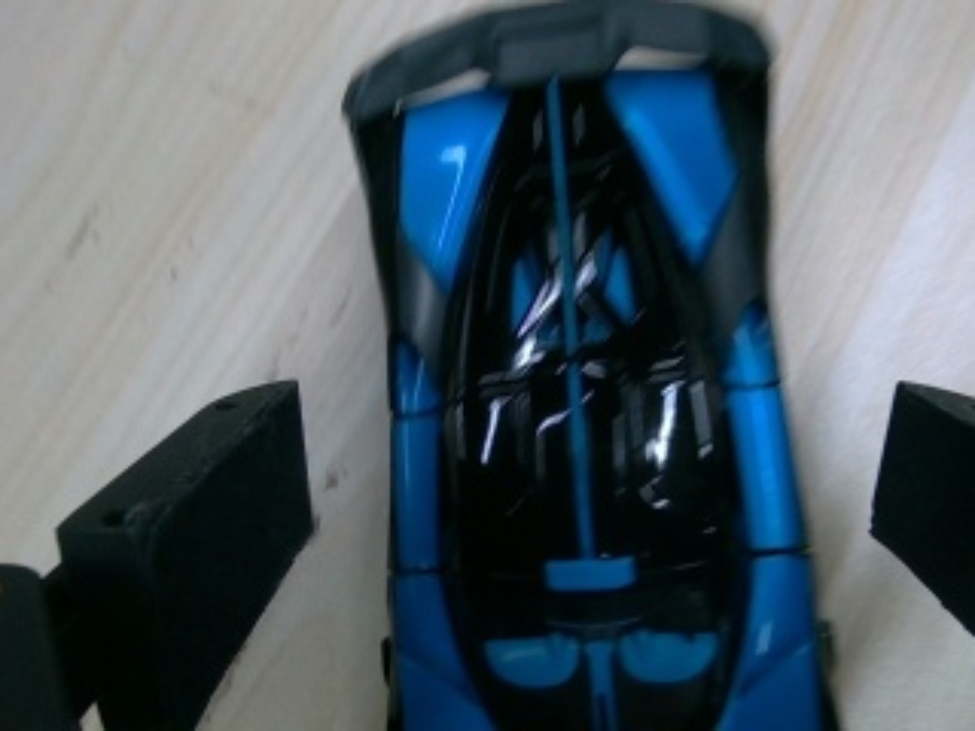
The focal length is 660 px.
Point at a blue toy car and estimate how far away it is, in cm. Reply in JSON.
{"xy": [601, 565], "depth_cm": 9.9}
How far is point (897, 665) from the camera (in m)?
0.112
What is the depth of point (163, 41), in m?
0.158
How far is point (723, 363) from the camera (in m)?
0.102
